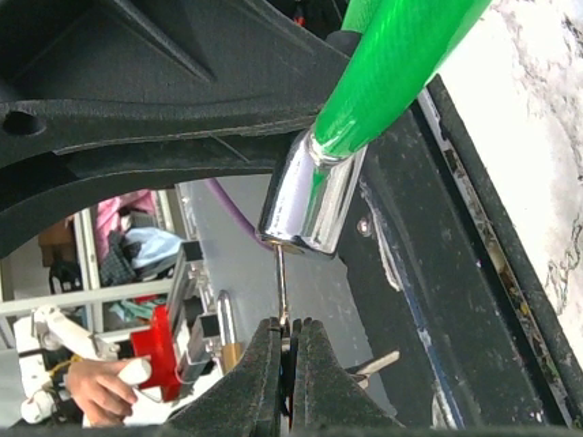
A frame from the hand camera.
Guess how far the spot at (251, 60) is from the lens.
A) 26.9 cm
B) 106.5 cm
C) 53.5 cm
D) 13.5 cm
D
From where this photo was taken, how far away is the spot at (407, 143)?
A) 47.6 cm
B) 30.0 cm
C) 75.7 cm
B
So which is further, the spot at (510, 392) or the spot at (59, 174)?
A) the spot at (59, 174)
B) the spot at (510, 392)
B
Tell me the distance from the viewpoint to the spot at (60, 82).
A) 14.4 cm
B) 8.0 cm
A
Give the depth of the spot at (147, 19) relative to the camera.
A) 13.8 cm
B) 20.6 cm
A
Depth of the spot at (68, 140) from the viewer?
A) 27.5 cm
B) 13.8 cm
B
What's the as-the-crow-flies distance from the spot at (510, 392) to the spot at (68, 140)?
A) 45.5 cm
B) 95.8 cm
C) 10.2 cm
D) 21.6 cm
D
